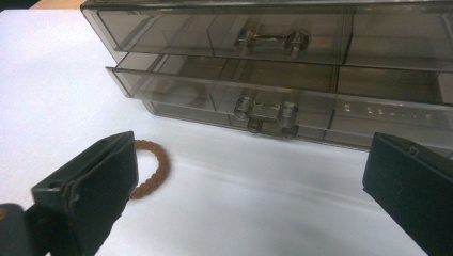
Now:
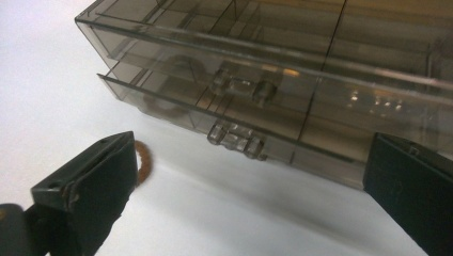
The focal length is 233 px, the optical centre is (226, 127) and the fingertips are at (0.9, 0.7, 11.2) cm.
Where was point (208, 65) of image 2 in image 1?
[231, 26]
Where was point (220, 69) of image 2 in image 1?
[244, 29]
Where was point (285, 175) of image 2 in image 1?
[317, 153]
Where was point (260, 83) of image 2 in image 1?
[289, 36]
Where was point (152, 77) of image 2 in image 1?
[168, 62]
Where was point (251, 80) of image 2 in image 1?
[279, 35]
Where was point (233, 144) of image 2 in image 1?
[263, 115]
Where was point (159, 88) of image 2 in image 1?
[177, 73]
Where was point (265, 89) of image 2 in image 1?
[297, 37]
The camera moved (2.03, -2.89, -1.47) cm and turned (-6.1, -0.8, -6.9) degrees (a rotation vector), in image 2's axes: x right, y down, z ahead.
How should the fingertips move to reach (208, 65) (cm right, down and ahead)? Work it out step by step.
Match in image 1: (231, 26)
Lens distortion: small
Without the rotation = (231, 26) rotated by (6.1, 0.8, 6.9) degrees = (249, -3)
Parallax in y = -3 - 65 = -68 px
Pixels from centre = -3 - 127 = -130 px
Depth = (focal length * move down - pixels from centre * move ahead) / parallax = (233 * (-2.89) - (-130) * (-1.47)) / (-68) = (-673.37 - 191.1) / (-68) = -864.47 / (-68) = 12.7 cm
Right of the camera = (x - centre x) * depth / focal length = (208 - 226) * 12.7 / 233 = -1.0 cm
Down from the camera = (y - centre y) * depth / focal length = (65 - 127) * 12.7 / 233 = -3.4 cm
From the fingertips = (right, down, depth) - fingertips = (-1.0, -3.4, 12.7) - (0.9, 0.7, 11.2) = (-1.9, -4.1, 1.5) cm
Would closing now pinch that exact spot? no
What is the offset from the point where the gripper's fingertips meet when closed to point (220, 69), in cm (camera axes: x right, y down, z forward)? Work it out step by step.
Match in image 1: (244, 29)
Lens distortion: small
Without the rotation = (244, 29) rotated by (6.1, 0.8, 6.9) degrees = (262, 1)
Parallax in y = 1 - 69 = -68 px
Pixels from centre = 1 - 127 = -126 px
Depth = (focal length * move down - pixels from centre * move ahead) / parallax = (233 * (-2.89) - (-126) * (-1.47)) / (-68) = (-673.37 - 185.22) / (-68) = -858.59 / (-68) = 12.6 cm
Right of the camera = (x - centre x) * depth / focal length = (220 - 226) * 12.6 / 233 = -0.3 cm
Down from the camera = (y - centre y) * depth / focal length = (69 - 127) * 12.6 / 233 = -3.1 cm
From the fingertips = (right, down, depth) - fingertips = (-0.3, -3.1, 12.6) - (0.9, 0.7, 11.2) = (-1.2, -3.8, 1.4) cm
Would closing now pinch that exact spot? no
